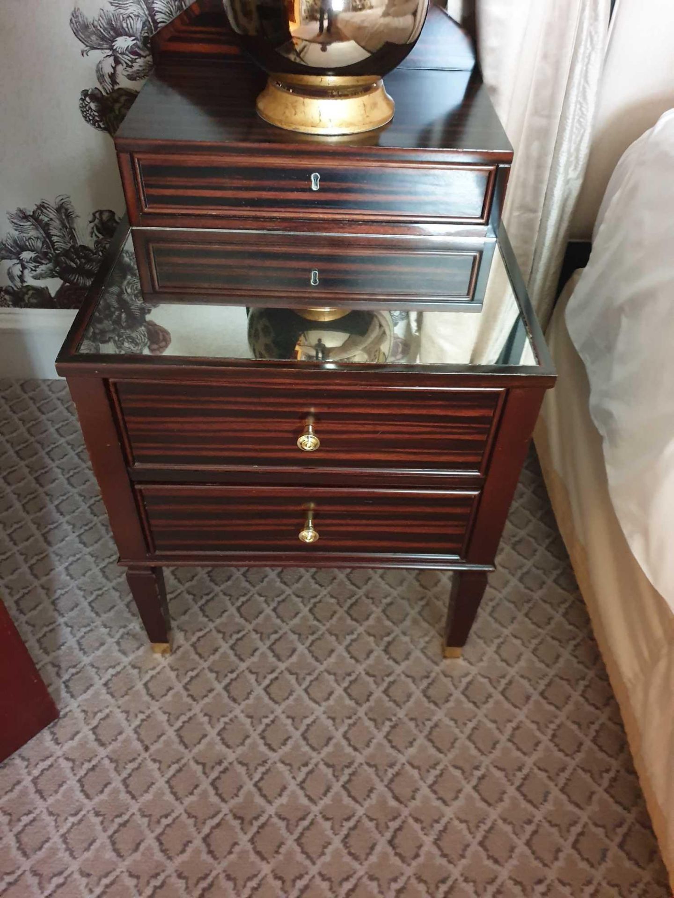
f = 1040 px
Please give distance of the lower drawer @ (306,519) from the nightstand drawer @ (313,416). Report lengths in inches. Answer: Just about 6.5 inches.
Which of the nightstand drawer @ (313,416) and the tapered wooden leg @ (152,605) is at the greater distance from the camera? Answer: Farther: the tapered wooden leg
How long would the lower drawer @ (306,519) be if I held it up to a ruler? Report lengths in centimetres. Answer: 39.5 centimetres or so.
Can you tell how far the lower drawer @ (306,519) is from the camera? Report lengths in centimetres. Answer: Around 126.2 centimetres.
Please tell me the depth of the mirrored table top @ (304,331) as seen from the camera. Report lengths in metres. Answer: Maybe 1.141 metres.
